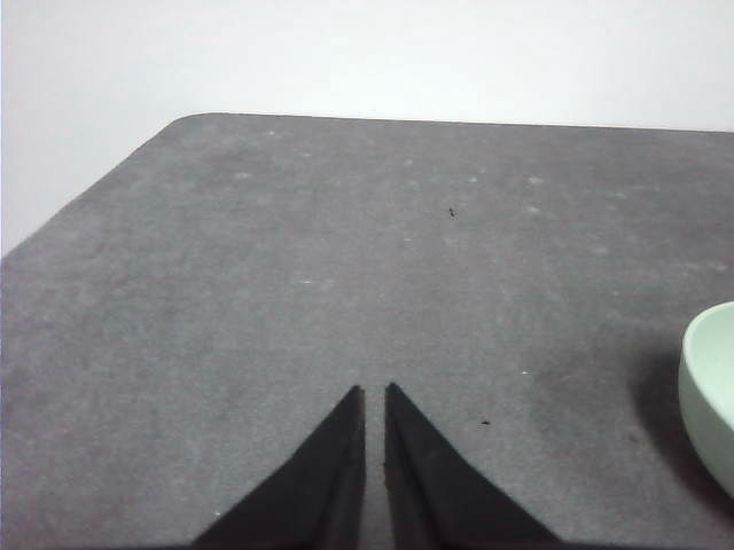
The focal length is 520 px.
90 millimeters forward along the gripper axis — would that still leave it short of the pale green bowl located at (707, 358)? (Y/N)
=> Y
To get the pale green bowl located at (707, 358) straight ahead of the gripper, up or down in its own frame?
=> You'd move down.
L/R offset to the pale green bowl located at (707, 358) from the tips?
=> Around 16.2 centimeters right.
